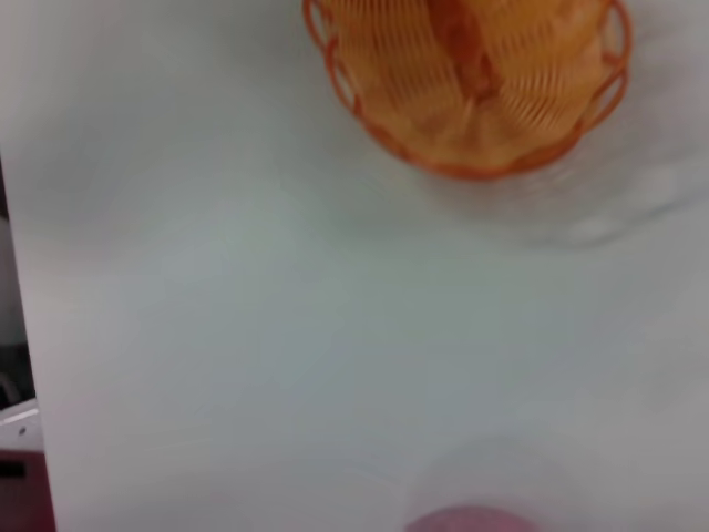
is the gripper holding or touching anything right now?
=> No, nothing is visibly held or touched by the gripper.
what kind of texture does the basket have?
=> woven, ribbed wicker-style
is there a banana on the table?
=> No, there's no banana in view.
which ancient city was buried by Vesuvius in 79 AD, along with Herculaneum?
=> Pompeii
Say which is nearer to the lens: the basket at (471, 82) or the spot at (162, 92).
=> Should be the basket at (471, 82).
